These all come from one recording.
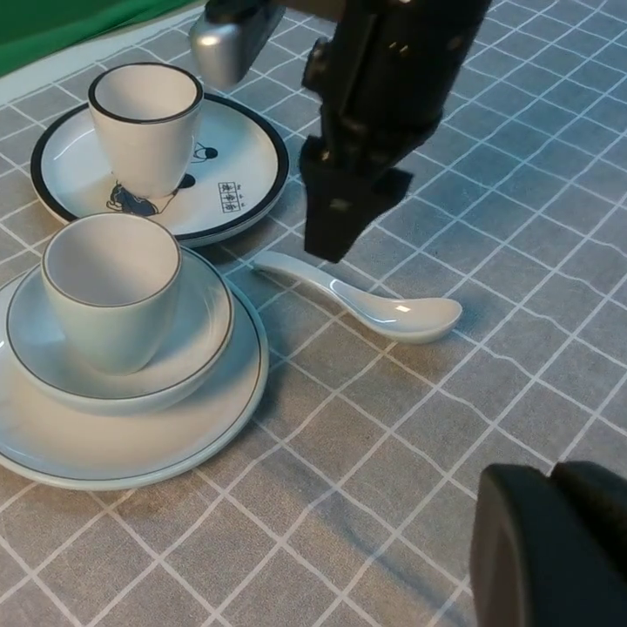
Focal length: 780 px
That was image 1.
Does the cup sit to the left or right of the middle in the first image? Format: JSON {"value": "left"}
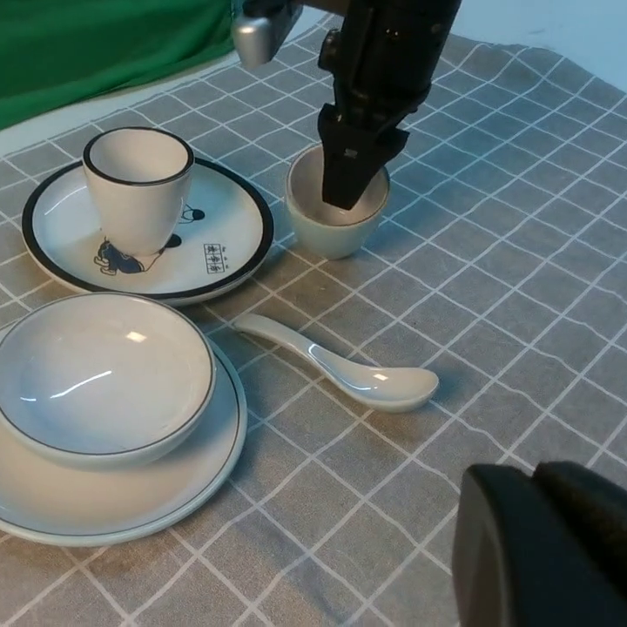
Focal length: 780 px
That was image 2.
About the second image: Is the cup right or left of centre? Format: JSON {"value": "left"}
